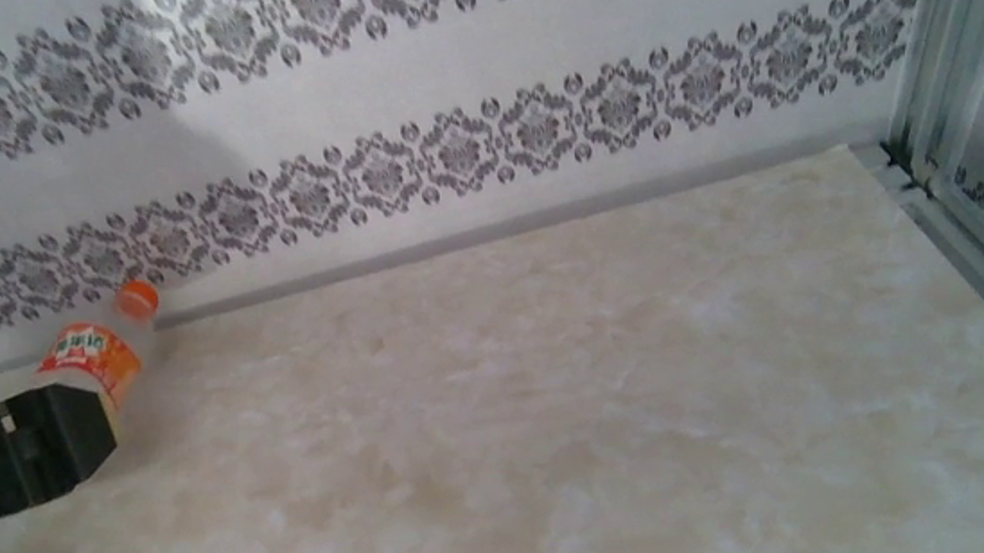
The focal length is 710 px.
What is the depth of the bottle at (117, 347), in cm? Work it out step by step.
Physical size: about 5.4 cm
Edges: (73, 321), (142, 363)
Size in the image = sqrt((142 - 73)^2 + (363 - 321)^2) = 81 px
Depth = focal length * physical size / size in the image = 710 * 5.4 / 81 = 47.3 cm
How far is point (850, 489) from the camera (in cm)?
35.6
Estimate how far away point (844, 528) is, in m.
0.345
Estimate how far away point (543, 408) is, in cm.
44.2
